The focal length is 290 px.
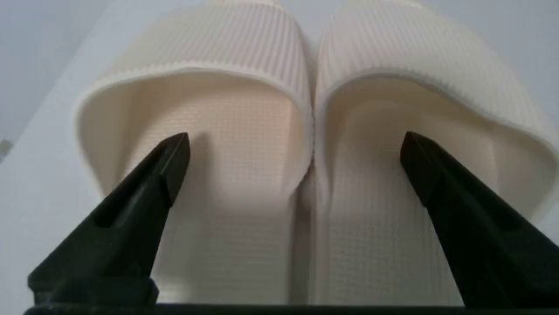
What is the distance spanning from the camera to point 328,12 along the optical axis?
18.6 cm

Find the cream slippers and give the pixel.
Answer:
(263, 87)
